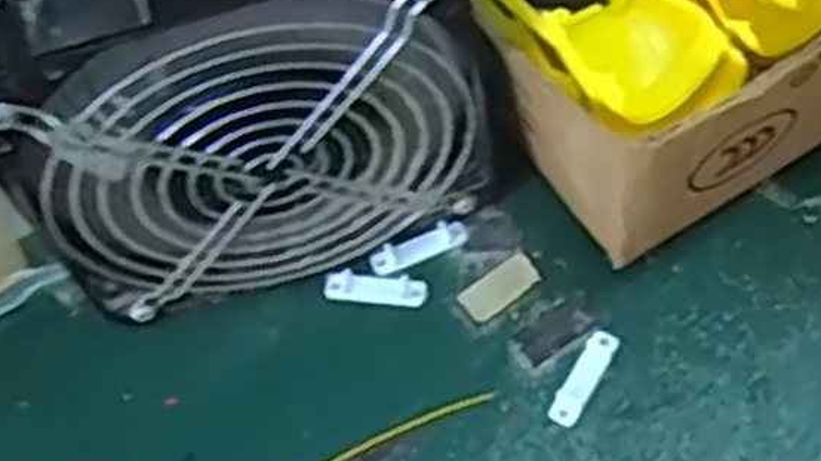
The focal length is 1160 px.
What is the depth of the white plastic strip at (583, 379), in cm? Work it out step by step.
Opposite edges: (610, 333), (557, 426)
True size ≈ 3.8 cm
Size in the image = √((610 − 557)² + (426 − 333)²) = 107 px
Distance = focal length × true size ÷ size in the image = 1160 × 3.8 ÷ 107 = 41.2 cm
